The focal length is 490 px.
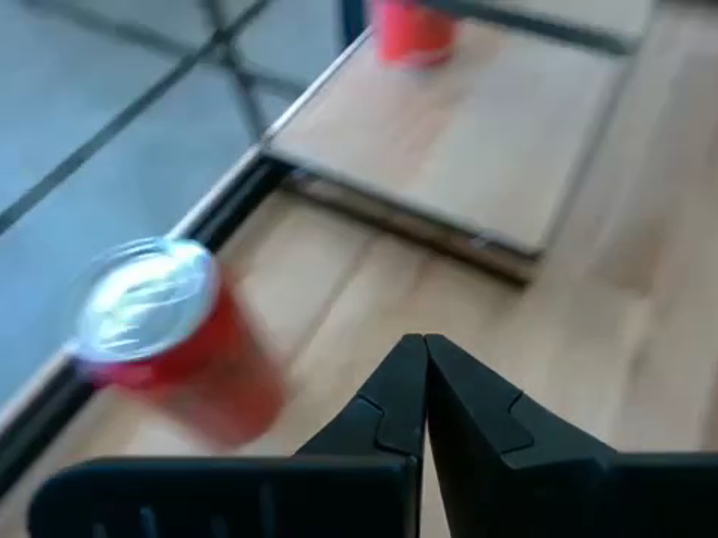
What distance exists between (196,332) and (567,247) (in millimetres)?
253

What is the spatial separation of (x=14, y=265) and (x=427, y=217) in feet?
5.099

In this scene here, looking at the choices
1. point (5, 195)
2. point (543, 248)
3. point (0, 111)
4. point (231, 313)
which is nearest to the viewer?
point (231, 313)

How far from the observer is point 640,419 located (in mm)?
260

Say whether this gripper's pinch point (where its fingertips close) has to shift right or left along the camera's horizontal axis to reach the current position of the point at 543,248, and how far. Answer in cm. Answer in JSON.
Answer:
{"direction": "right", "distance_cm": 9.1}

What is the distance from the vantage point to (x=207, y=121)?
1721 millimetres

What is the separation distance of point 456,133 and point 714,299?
0.197 meters

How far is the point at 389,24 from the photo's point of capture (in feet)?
1.154

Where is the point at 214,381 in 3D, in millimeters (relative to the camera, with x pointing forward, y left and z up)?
(201, 59, -46)

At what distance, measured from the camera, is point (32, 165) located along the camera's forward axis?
167.4cm

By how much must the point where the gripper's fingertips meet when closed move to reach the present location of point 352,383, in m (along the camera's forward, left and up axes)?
(0.178, 0.019, -0.048)

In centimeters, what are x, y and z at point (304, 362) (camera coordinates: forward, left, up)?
(29.6, 3.3, -5.7)

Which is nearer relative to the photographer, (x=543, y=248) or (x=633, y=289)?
(x=543, y=248)

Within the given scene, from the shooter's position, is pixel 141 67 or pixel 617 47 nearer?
pixel 617 47

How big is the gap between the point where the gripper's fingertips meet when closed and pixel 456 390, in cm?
3.3

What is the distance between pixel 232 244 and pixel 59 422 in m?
0.150

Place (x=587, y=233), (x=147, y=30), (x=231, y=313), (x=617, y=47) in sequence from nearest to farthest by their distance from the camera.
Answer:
(x=231, y=313) → (x=587, y=233) → (x=617, y=47) → (x=147, y=30)

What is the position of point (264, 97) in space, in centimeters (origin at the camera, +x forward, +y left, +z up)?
(175.8, 33.9, 61.4)

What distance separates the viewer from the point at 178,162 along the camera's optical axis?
1.625 m

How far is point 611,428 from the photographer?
25.9cm

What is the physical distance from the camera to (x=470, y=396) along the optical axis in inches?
2.89

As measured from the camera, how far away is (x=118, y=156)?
166.1 centimetres

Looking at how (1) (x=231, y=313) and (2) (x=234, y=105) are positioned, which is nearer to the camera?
(1) (x=231, y=313)

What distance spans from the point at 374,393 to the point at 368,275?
9.93 inches

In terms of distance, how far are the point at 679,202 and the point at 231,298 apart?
0.323 metres

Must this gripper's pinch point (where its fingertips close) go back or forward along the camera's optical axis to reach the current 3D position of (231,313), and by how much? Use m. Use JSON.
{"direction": "forward", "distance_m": 0.087}

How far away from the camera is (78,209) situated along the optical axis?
5.068 ft
